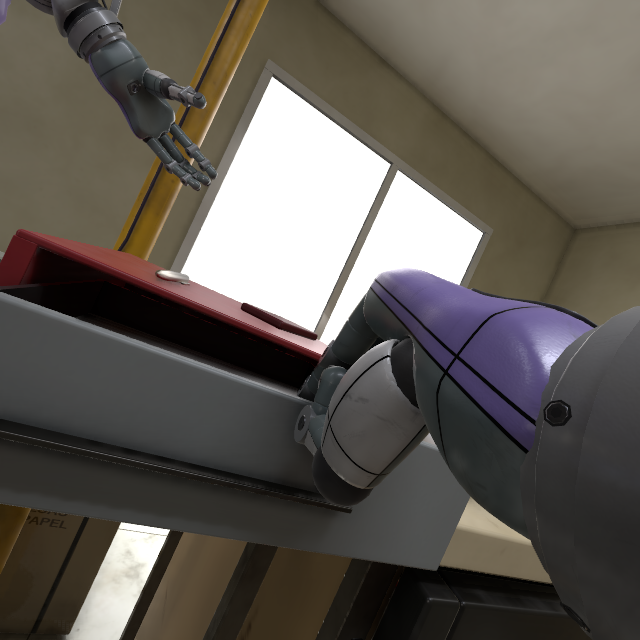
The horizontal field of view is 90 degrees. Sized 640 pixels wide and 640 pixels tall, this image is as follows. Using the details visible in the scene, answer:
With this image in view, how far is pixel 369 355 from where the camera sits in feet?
0.313

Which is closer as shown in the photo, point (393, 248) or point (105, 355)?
point (105, 355)

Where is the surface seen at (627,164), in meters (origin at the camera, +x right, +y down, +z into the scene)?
(1.790, -0.905, 1.844)

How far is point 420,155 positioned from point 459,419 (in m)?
2.358

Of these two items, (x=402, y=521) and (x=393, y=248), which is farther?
(x=393, y=248)

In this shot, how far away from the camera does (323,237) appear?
1.912 m

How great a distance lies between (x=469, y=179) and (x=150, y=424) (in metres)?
2.568

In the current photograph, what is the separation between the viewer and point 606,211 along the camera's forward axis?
227.3 cm

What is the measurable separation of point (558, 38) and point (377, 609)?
6.990 ft

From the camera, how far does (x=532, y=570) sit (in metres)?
0.313

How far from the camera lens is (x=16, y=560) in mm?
835

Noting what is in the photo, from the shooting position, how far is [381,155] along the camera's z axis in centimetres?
193.7

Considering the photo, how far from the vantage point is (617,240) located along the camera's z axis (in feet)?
7.554

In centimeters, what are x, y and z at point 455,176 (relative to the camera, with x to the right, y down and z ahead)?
(92.8, -98.3, 216.9)

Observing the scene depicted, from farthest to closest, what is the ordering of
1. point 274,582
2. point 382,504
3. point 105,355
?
point 274,582 → point 382,504 → point 105,355

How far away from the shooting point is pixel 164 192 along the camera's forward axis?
0.706 metres

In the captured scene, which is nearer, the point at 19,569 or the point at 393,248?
the point at 19,569

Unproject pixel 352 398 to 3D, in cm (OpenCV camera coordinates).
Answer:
(1.0, 2.3, 9.3)

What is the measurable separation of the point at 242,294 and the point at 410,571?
1648 mm

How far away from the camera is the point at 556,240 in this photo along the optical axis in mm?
2568

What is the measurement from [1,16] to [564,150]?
2543 millimetres

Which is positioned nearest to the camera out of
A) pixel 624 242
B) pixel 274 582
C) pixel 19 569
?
pixel 274 582

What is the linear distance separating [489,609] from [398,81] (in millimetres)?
2409
